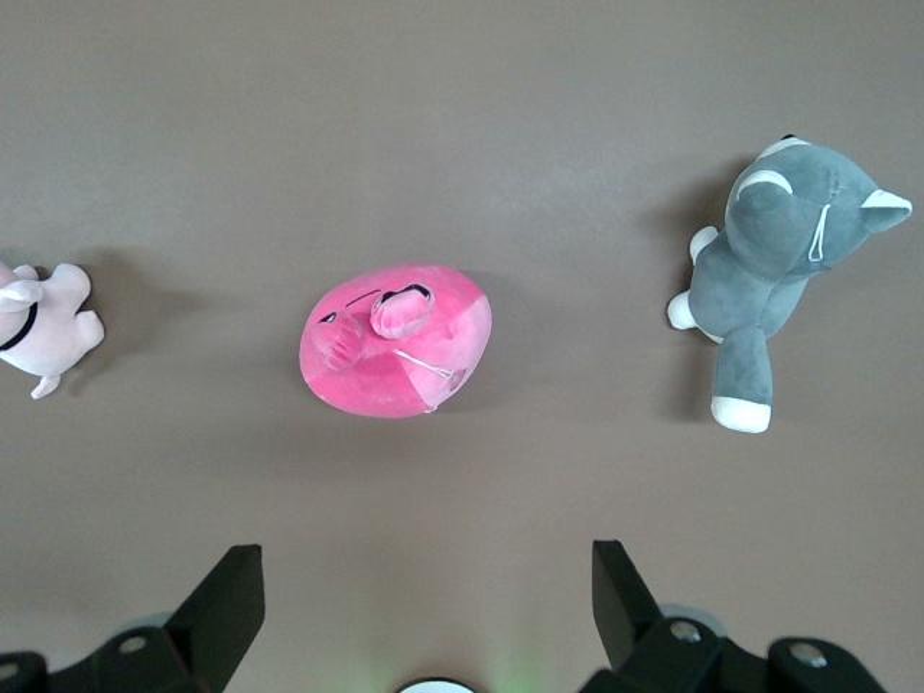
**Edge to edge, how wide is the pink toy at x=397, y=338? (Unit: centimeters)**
16.9

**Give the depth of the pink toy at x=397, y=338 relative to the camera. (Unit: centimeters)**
44.2

